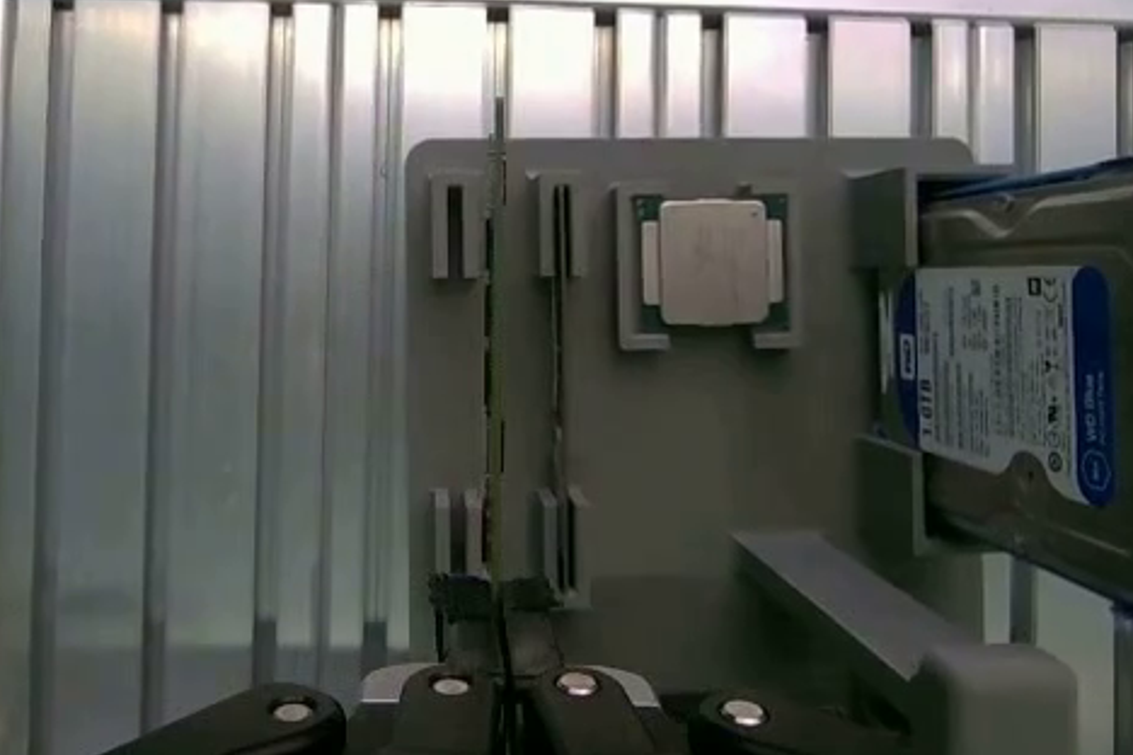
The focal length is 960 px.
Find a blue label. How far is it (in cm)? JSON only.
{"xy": [1090, 294], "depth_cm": 23.2}
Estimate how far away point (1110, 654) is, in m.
0.351
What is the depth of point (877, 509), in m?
0.329
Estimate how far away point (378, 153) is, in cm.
34.9
